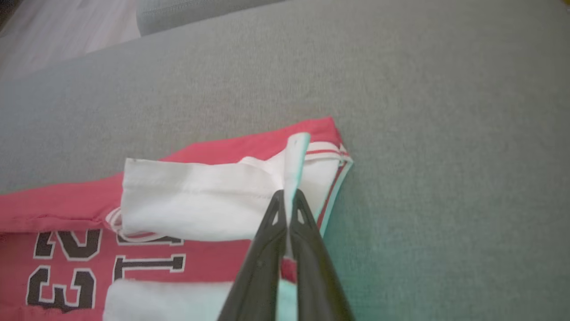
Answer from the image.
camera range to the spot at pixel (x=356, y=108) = 18.2 centimeters
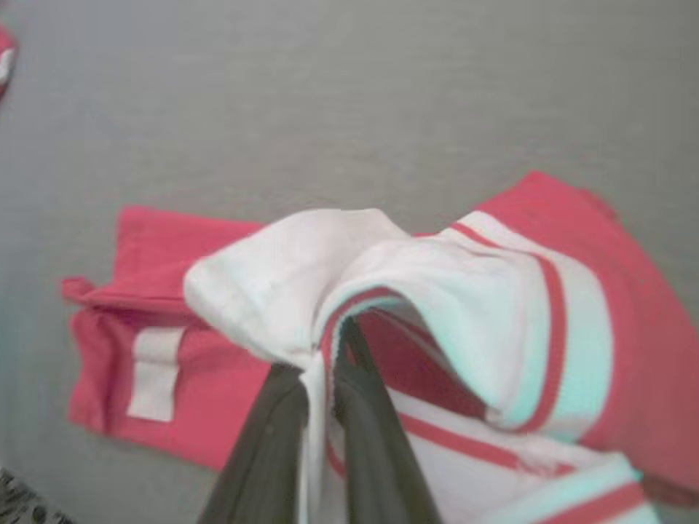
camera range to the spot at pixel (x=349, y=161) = 23.1 centimeters
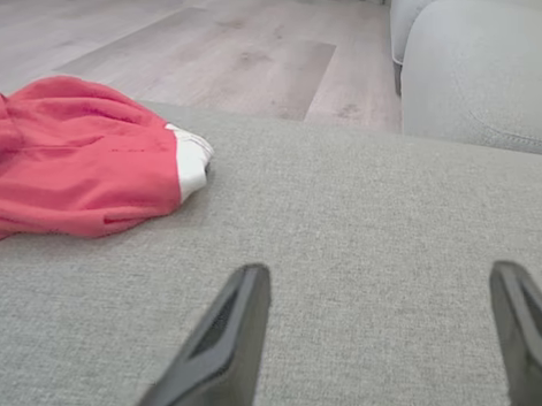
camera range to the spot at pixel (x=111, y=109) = 39.8 centimeters
